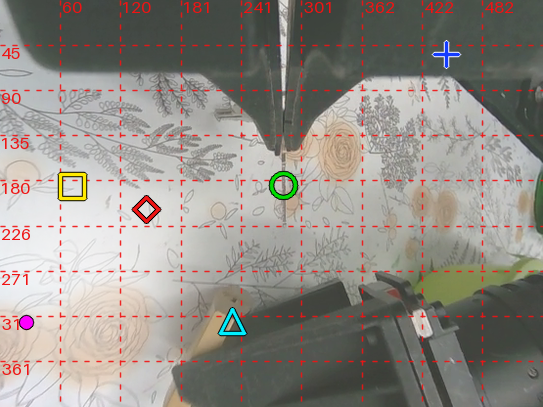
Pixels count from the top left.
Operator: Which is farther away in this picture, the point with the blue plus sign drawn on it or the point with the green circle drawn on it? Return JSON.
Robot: {"estimate": "point with the green circle drawn on it"}
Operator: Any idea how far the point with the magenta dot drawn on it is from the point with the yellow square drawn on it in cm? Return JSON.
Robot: {"estimate_cm": 5.7}
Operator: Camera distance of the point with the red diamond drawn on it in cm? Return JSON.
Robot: {"estimate_cm": 18.1}
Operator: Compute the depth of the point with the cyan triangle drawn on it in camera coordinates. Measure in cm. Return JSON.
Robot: {"estimate_cm": 14.6}
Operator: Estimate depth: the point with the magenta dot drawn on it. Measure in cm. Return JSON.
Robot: {"estimate_cm": 15.7}
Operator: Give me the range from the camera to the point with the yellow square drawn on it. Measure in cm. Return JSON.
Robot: {"estimate_cm": 16.1}
